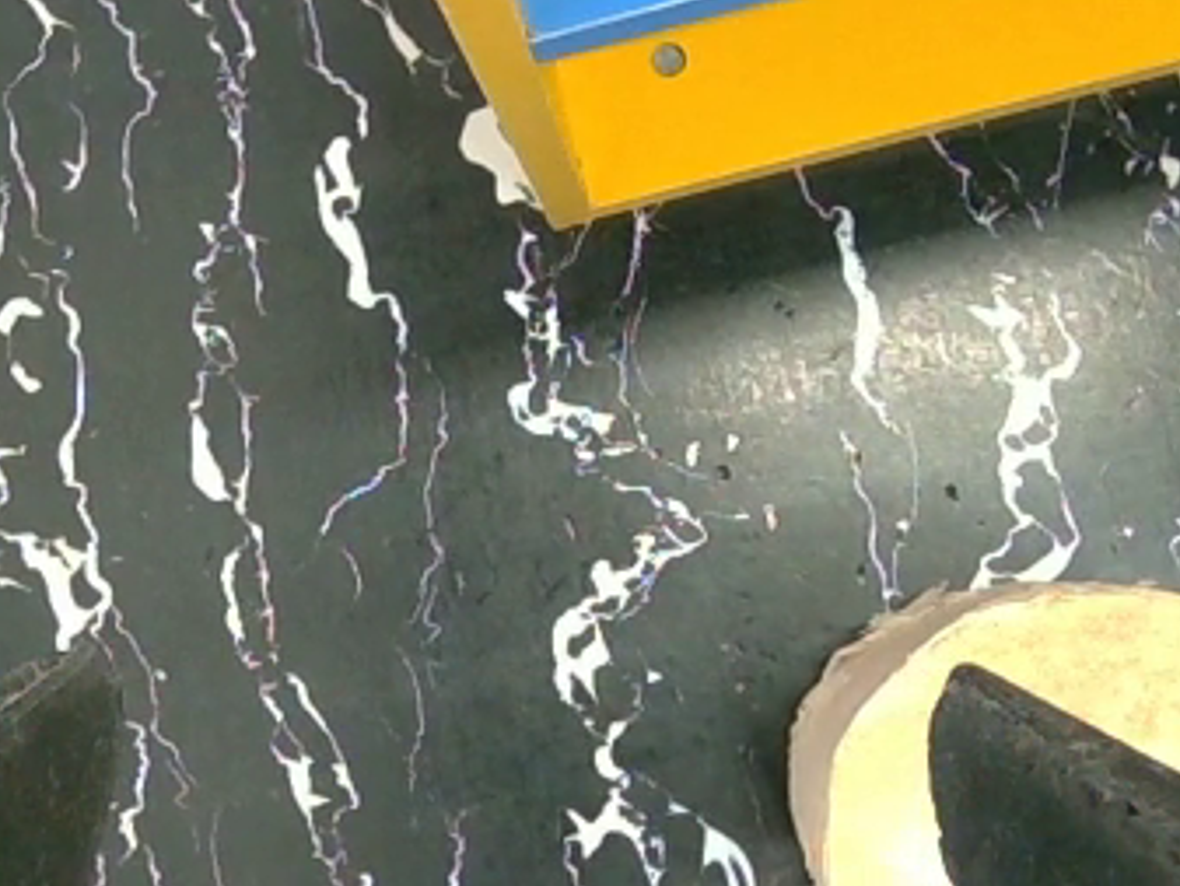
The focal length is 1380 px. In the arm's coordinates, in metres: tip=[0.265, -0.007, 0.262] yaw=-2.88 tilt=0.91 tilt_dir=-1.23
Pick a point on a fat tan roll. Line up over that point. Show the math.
Fat tan roll: pixel (1167, 674)
Going straight down, the gripper lands at: (617, 609)
Error right in the image ≈ 0.116 m
Error up in the image ≈ -0.008 m
Image right, in the arm's axes = (cos(yaw), sin(yaw)) = (cos(-2.88), sin(-2.88)) = (-0.966, -0.259)
Image up, in the arm's axes = (-sin(yaw), cos(yaw)) = (0.259, -0.966)
Move = error right * image right + error up * image up = 0.116 * (-0.966, -0.259) + (-0.008) * (0.259, -0.966) = (-0.114, -0.022) m
New position = tip + move = (0.265, -0.007) + (-0.114, -0.022) = (0.151, -0.029) m
Length of the move = sqrt((-0.114)^2 + (-0.022)^2) = 0.116 m
Lined up to begin with (within 0.02 m)? 0.116 >= 0.02, so no
